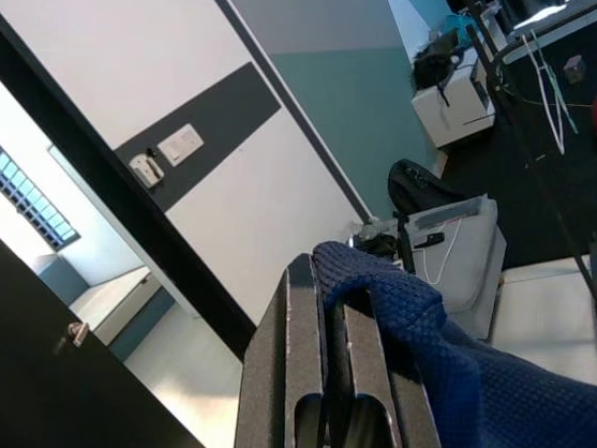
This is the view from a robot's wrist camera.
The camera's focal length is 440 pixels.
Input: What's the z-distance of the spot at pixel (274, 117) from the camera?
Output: 152.2 centimeters
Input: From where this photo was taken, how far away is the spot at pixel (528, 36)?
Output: 93.5 centimeters
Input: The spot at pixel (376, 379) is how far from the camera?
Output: 6.9 centimeters
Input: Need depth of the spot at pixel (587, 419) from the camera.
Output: 9.5 centimeters
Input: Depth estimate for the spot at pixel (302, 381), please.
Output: 6.8 centimeters
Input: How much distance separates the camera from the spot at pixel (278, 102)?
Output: 155.1 centimeters
